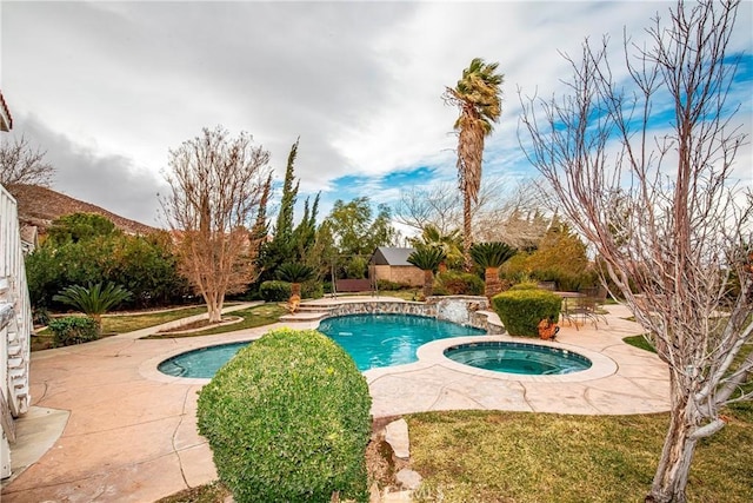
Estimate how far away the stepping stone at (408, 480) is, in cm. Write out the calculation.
Opposite edges: (395, 478), (422, 478)
Real size ≈ 22.6 cm
Size in pixels = 422 - 395 = 27 px
Focal length ≈ 350 px
Depth = focal length × real size / size in pixels = 350 × 22.6 / 27 = 293.0 cm
